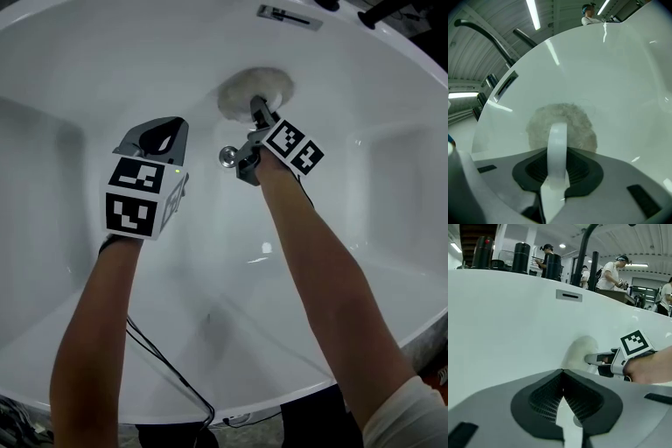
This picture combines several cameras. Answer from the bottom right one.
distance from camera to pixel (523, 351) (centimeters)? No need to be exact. 24
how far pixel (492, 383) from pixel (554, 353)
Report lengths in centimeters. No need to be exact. 21
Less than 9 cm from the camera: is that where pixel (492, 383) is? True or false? False.
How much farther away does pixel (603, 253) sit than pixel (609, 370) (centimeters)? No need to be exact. 255
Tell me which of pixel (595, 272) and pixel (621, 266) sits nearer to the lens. pixel (595, 272)
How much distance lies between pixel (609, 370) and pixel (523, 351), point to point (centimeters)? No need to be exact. 23
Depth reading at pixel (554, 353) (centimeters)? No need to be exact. 30
